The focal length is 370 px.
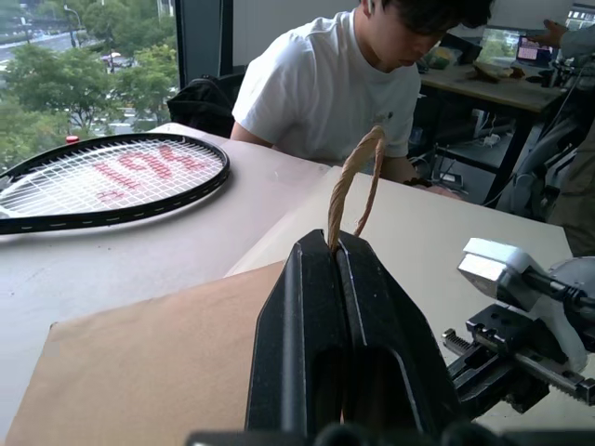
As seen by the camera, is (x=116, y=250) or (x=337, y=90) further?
(x=337, y=90)

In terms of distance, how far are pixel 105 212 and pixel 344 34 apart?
573 millimetres

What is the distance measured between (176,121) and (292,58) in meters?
0.31

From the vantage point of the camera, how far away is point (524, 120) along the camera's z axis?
1.35 meters

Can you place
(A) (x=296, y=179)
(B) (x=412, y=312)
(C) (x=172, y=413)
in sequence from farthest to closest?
1. (A) (x=296, y=179)
2. (C) (x=172, y=413)
3. (B) (x=412, y=312)

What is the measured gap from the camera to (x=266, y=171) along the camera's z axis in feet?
2.06

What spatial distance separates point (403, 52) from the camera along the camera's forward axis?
0.69m

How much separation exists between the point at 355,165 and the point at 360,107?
30.54 inches

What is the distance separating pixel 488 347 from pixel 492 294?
37 mm

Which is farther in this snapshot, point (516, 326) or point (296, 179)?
point (296, 179)

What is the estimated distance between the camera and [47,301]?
339 millimetres

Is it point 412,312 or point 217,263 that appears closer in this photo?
point 412,312

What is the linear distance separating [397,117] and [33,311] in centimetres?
82.9

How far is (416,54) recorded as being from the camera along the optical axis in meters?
0.69

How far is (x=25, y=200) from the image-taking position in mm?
444

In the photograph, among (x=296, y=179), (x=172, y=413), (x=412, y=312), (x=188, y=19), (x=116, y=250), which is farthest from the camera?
(x=188, y=19)

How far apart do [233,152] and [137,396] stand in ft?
1.84

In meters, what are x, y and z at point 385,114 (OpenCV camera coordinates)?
(0.210, -0.263, 0.877)

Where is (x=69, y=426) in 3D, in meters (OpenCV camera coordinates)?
(-0.093, 0.082, 0.149)

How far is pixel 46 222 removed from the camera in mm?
406

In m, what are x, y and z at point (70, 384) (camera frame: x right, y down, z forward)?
(-0.104, 0.073, 0.167)

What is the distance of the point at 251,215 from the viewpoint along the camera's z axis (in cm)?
50.4

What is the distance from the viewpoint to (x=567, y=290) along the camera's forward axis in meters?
0.20
